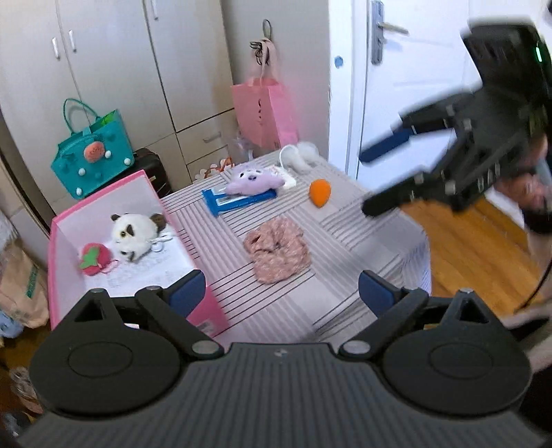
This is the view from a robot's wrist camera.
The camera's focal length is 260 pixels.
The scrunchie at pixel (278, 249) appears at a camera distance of 36.6 centimetres.
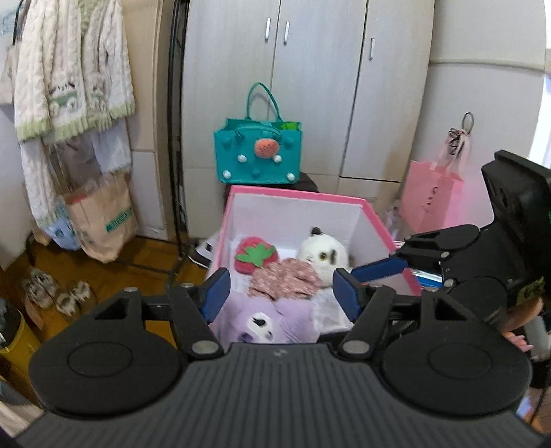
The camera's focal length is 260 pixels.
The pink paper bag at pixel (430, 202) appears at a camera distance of 85.0 centimetres.
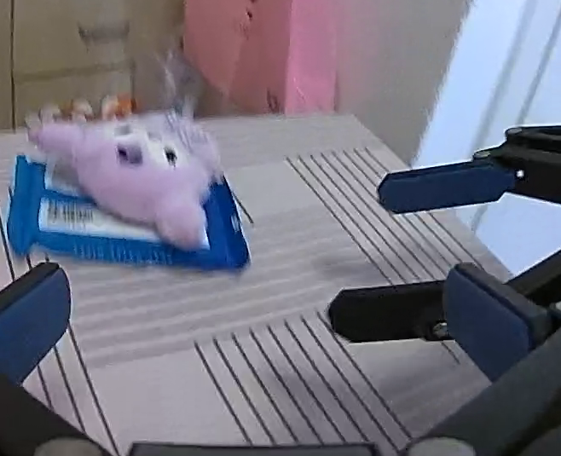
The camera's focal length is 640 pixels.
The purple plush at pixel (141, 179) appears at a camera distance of 31.5 centimetres.
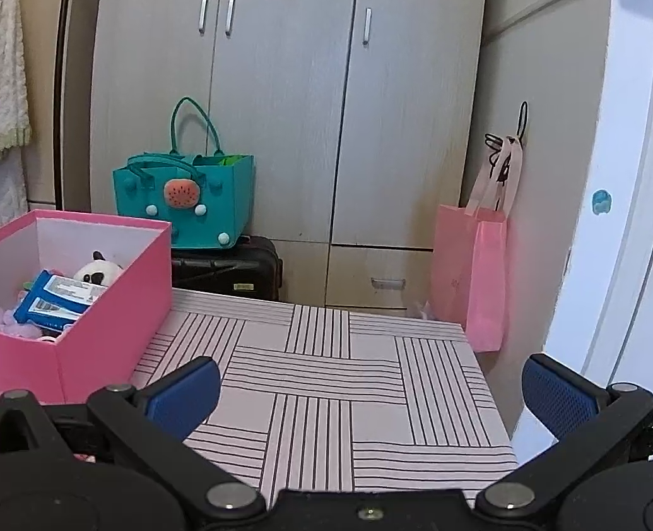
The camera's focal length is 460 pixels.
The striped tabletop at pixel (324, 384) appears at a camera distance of 46.3 centimetres.
